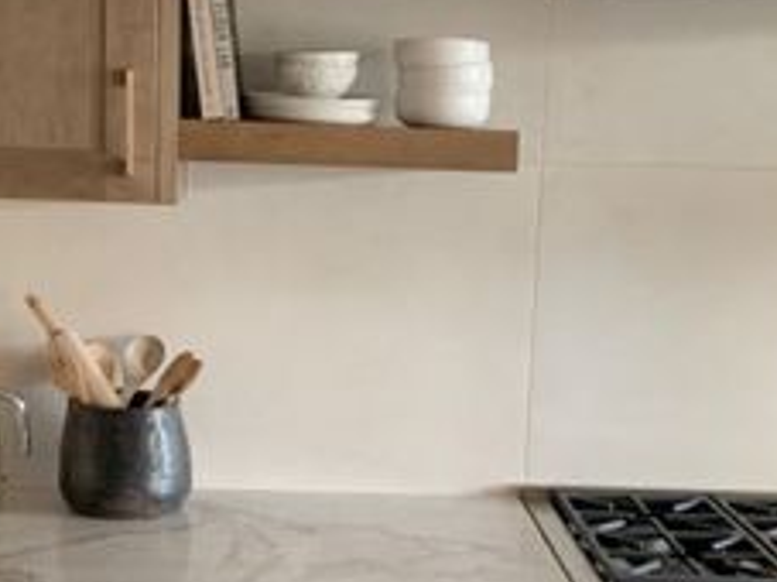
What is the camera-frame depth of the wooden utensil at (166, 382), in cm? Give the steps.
Opposite edges: (135, 407), (195, 353)
Actual size across the view ≈ 12.2 cm
Size in pixels = sqrt((195 - 135)^2 + (407 - 353)^2) = 81 px
Focal length ≈ 1610 px
Distance from the camera = focal length * actual size / size in pixels = 1610 * 12.2 / 81 = 242.5 cm
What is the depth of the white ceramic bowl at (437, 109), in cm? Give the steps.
Opposite edges: (395, 109), (491, 114)
Actual size across the view ≈ 13.9 cm
Size in pixels = sqrt((491 - 395)^2 + (114 - 109)^2) = 96 px
Distance from the camera = focal length * actual size / size in pixels = 1610 * 13.9 / 96 = 233.1 cm
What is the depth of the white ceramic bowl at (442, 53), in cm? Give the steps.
Opposite edges: (393, 53), (491, 53)
Actual size across the view ≈ 14.2 cm
Size in pixels = 491 - 393 = 98 px
Distance from the camera = focal length * actual size / size in pixels = 1610 * 14.2 / 98 = 233.3 cm
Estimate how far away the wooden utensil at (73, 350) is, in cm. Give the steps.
Opposite edges: (37, 296), (102, 408)
Actual size across the view ≈ 19.4 cm
Size in pixels = sqrt((102 - 37)^2 + (408 - 296)^2) = 129 px
Distance from the camera = focal length * actual size / size in pixels = 1610 * 19.4 / 129 = 242.1 cm
